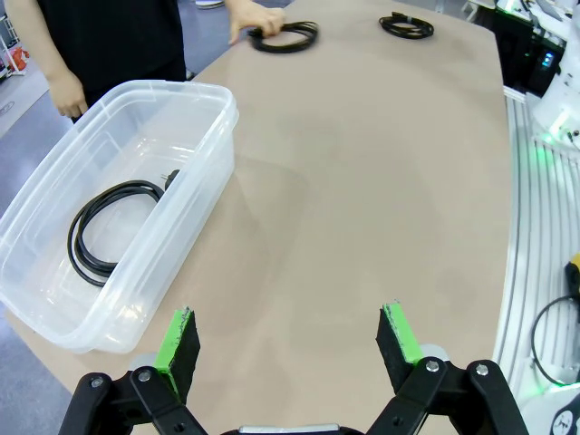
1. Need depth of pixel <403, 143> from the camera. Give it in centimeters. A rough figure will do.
About 47 centimeters.
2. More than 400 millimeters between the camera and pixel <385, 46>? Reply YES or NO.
YES.
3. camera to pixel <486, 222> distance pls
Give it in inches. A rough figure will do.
About 15 inches.
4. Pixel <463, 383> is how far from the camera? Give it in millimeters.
About 86 millimeters.
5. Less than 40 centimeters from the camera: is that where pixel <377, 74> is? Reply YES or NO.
NO.
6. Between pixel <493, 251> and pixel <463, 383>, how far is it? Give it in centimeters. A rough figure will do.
About 34 centimeters.
